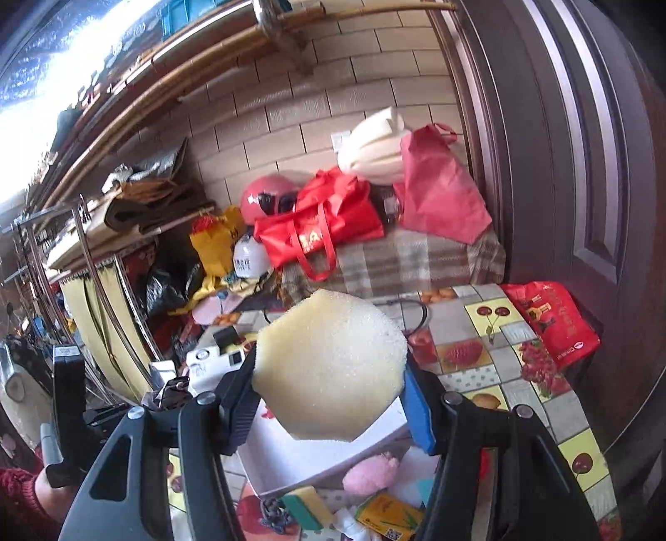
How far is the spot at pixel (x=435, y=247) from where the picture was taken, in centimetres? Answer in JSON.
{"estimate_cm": 70.4}
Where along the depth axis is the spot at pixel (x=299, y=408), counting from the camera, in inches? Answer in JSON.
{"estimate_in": 3.8}
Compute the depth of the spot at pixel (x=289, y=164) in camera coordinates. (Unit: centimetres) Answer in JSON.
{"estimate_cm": 101.8}
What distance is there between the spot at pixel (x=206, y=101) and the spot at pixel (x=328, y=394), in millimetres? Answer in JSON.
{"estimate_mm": 1380}
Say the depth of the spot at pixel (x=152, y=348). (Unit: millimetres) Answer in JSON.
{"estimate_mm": 1007}
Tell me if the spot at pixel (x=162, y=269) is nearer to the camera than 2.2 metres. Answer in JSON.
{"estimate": true}
